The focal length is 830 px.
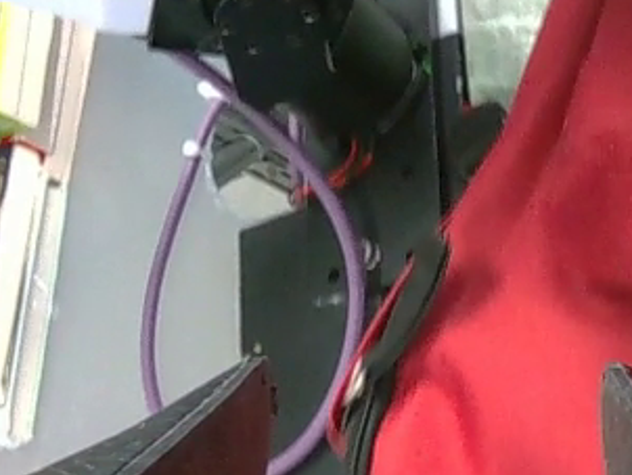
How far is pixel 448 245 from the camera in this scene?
7.86 inches

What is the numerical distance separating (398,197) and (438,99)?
0.166 ft

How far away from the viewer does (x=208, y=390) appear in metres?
0.13

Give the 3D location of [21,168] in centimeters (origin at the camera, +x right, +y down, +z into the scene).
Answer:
(-16.2, -3.8, 49.8)

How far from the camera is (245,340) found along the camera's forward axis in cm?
40.0

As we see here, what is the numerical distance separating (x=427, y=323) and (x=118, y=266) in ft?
0.96

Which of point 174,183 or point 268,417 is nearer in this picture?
point 268,417

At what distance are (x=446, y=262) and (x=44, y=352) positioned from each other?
345 millimetres

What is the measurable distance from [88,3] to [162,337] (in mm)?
201

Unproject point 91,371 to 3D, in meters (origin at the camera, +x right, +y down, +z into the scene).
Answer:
(-0.117, 0.072, 0.461)

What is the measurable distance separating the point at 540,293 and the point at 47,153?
1.251 feet

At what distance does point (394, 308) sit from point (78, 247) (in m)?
0.32

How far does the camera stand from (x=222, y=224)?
1.424 ft

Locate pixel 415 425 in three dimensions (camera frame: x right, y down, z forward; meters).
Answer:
(0.026, 0.048, 0.209)

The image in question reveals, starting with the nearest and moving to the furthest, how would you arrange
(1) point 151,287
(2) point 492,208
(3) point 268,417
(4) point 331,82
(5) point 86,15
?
(3) point 268,417 → (2) point 492,208 → (5) point 86,15 → (4) point 331,82 → (1) point 151,287

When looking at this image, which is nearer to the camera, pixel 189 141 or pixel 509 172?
pixel 509 172

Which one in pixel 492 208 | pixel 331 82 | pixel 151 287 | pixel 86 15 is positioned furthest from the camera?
pixel 151 287

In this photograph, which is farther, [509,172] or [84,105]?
[84,105]

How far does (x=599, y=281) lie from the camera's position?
181 mm

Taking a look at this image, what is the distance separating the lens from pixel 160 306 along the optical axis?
1.460 ft

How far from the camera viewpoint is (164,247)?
0.45 metres

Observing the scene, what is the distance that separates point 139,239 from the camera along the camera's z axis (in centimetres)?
46.9

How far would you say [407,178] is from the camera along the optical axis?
366 millimetres
